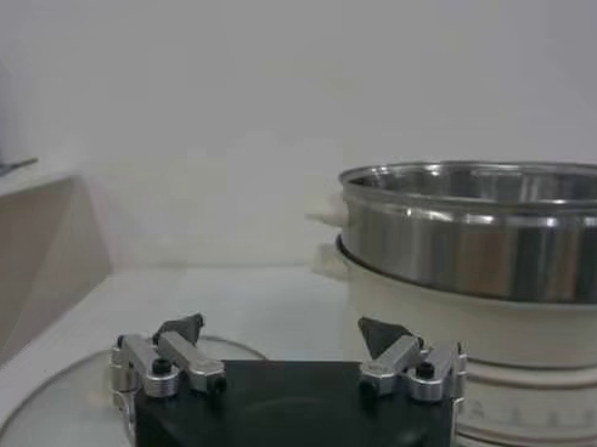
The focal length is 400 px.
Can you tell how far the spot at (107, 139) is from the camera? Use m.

about 0.744 m

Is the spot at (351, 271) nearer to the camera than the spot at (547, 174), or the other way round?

the spot at (351, 271)

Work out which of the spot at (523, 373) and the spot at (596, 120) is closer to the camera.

the spot at (523, 373)

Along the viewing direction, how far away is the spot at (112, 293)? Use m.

about 0.670 m

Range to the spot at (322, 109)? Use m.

about 0.733 m

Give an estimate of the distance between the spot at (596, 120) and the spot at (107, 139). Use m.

about 0.879 m

